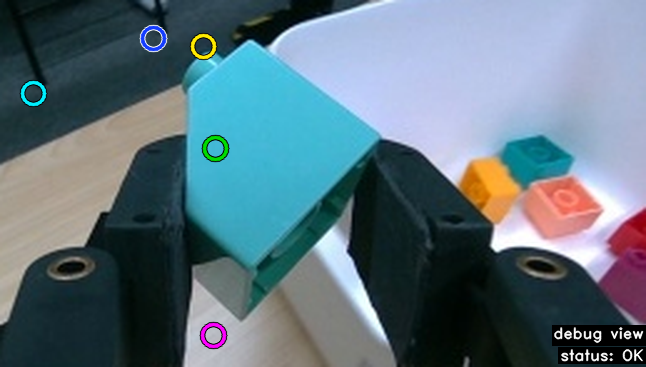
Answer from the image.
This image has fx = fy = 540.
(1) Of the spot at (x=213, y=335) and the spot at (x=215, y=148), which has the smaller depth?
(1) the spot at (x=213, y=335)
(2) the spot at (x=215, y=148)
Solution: 2
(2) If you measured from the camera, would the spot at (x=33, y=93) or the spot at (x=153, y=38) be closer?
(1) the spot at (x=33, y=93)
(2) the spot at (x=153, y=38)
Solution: 1
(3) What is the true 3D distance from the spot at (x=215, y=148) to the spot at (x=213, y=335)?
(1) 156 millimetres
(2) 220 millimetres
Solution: 2
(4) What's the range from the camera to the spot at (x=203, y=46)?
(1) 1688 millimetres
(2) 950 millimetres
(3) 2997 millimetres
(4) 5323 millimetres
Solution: 1
